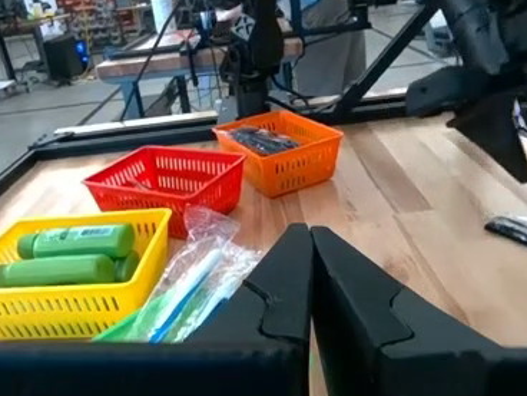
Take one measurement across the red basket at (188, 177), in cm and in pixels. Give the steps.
Physical span ≈ 16.4 cm
Edge pixels: (84, 184), (238, 198)
Span in pixels = √((238 − 84)² + (198 − 184)²) = 155 px
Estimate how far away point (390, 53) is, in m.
0.709
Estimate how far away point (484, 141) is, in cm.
40.1
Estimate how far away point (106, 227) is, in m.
0.395
